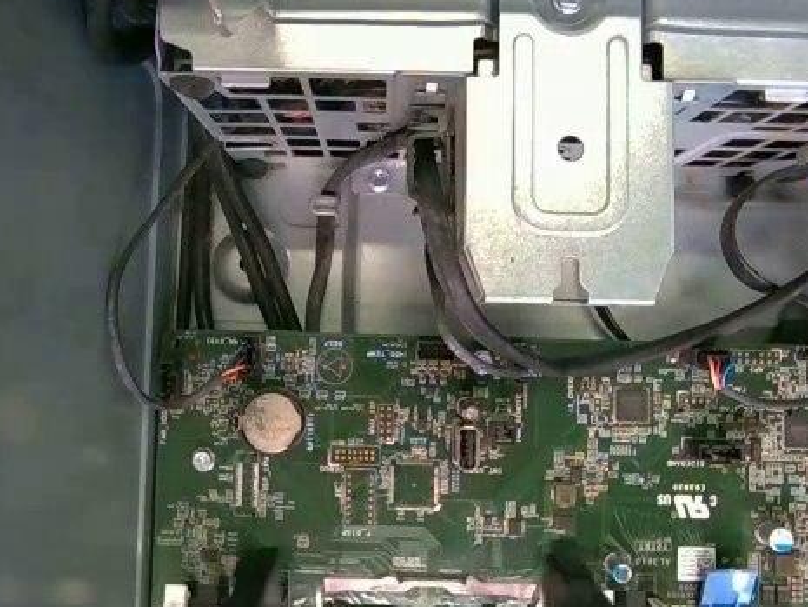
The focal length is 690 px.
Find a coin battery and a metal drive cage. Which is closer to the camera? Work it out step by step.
Coin battery: pixel (273, 418), depth ~ 23.0 cm
Metal drive cage: pixel (567, 122), depth ~ 15.8 cm
Depths: 15.8 < 23.0
Closer: metal drive cage
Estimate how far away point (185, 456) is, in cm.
23.6
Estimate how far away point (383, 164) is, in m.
0.250
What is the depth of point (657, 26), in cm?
16.0
